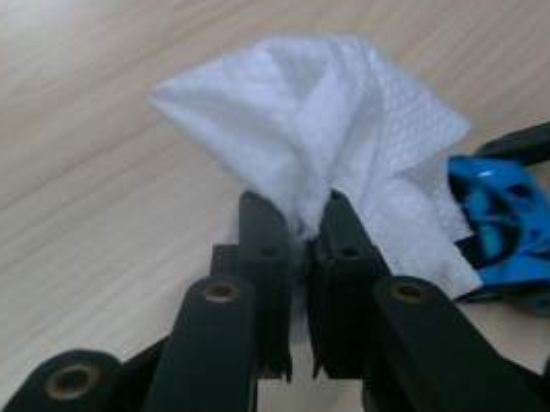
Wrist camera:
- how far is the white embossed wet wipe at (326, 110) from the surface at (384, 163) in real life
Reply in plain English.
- The distance is about 0.8 inches.
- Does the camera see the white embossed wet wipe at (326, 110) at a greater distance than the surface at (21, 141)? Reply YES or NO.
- NO
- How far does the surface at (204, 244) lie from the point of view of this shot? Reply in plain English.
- About 7.6 inches from the camera.
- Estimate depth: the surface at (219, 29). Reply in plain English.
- It's roughly 9.7 inches from the lens.
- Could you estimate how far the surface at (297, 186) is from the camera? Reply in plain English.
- Maybe 3.6 inches.
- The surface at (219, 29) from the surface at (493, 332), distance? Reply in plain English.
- About 8.1 inches apart.
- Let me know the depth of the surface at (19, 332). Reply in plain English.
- 6.4 inches from the camera.
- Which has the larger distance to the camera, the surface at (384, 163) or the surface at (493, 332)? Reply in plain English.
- My answer is the surface at (493, 332).
